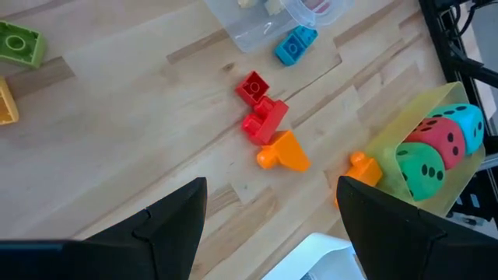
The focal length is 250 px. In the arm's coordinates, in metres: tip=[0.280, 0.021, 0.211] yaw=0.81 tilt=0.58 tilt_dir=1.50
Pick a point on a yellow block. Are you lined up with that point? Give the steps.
Yellow block: pixel (6, 104)
Spot straight below the gripper: (177, 160)
Gap right in the image: about -0.153 m
Gap up in the image: about 0.055 m
Image right, in the arm's axes = (cos(yaw), sin(yaw)) = (cos(0.81), sin(0.81)) = (0.689, 0.724)
Image up, in the arm's axes = (-sin(yaw), cos(yaw)) = (-0.724, 0.689)
Move = gap right * image right + gap up * image up = -0.153 * (0.689, 0.724) + 0.055 * (-0.724, 0.689) = (-0.145, -0.073) m
New position = tip + move = (0.280, 0.021) + (-0.145, -0.073) = (0.135, -0.052) m
Length of the move = sqrt((-0.145)^2 + (-0.073)^2) = 0.162 m
Lined up (within 0.02 m)? 0.162 >= 0.02, so no
